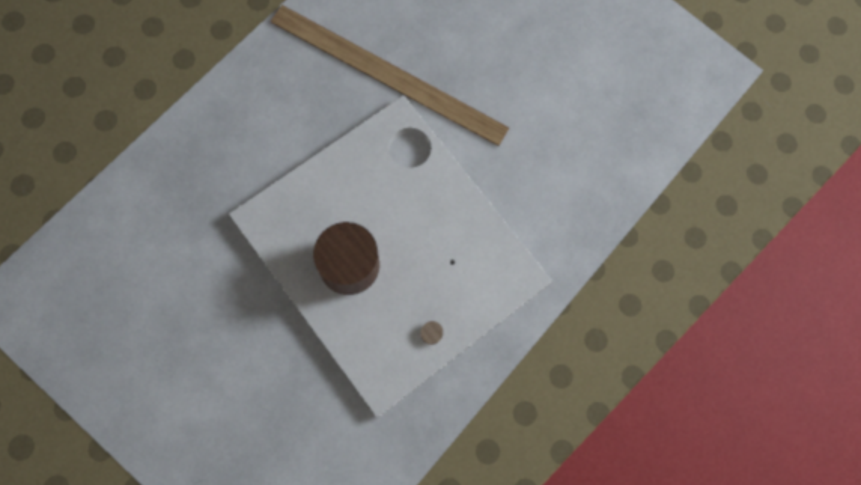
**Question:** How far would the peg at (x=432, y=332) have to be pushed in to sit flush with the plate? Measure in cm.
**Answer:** 0.8

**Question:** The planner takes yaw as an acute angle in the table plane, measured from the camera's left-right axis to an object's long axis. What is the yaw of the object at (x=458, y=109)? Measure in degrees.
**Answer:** 30

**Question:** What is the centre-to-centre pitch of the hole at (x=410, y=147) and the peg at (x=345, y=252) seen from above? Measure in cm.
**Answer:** 10.9

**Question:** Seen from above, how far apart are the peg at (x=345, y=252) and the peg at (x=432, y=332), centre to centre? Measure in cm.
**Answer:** 8.4

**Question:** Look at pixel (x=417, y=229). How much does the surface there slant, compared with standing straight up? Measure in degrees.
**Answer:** 90

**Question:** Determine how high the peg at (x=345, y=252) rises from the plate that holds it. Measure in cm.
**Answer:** 4.4

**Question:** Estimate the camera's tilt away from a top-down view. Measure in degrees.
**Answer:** 14

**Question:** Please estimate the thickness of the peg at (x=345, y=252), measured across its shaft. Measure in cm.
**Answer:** 4.8

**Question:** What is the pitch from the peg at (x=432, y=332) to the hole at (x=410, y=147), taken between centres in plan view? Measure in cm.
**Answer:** 15.3

